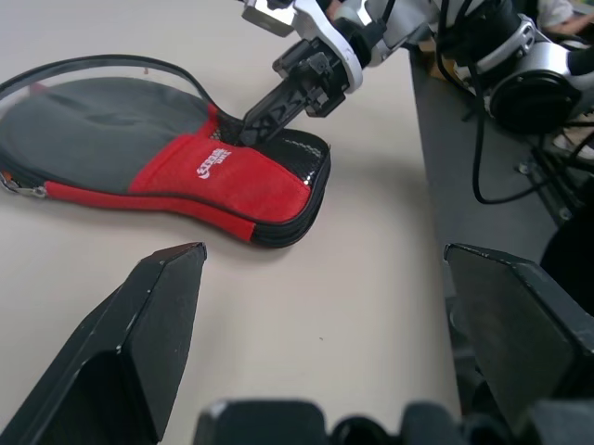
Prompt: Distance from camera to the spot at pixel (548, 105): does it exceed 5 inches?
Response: yes

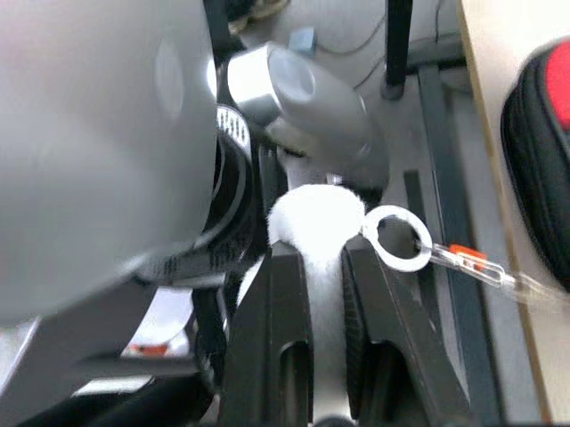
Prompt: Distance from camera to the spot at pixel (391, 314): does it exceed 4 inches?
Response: no

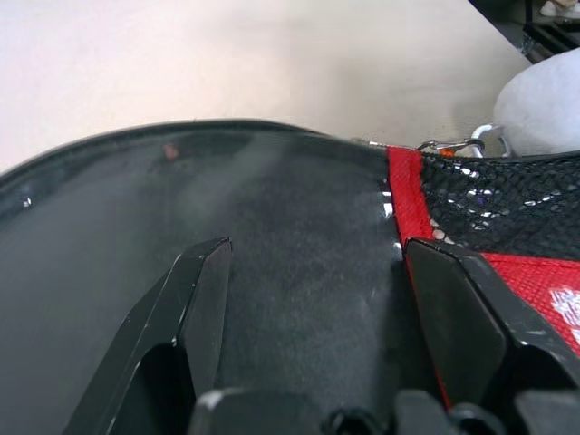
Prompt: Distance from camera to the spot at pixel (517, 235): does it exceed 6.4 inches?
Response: no

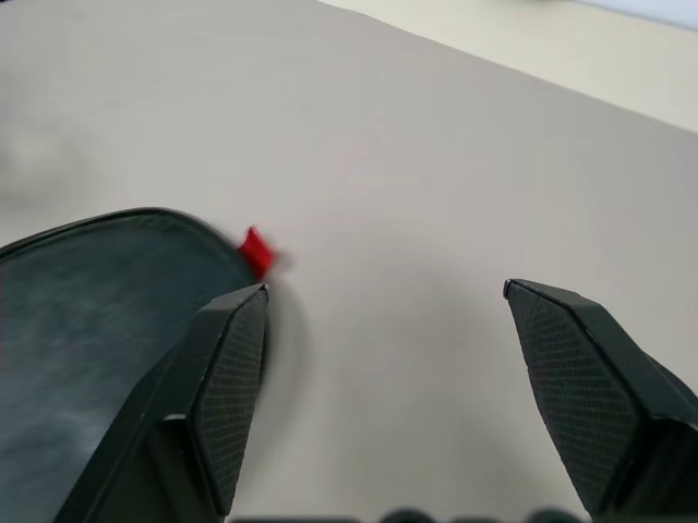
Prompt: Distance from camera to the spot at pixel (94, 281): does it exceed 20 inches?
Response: no

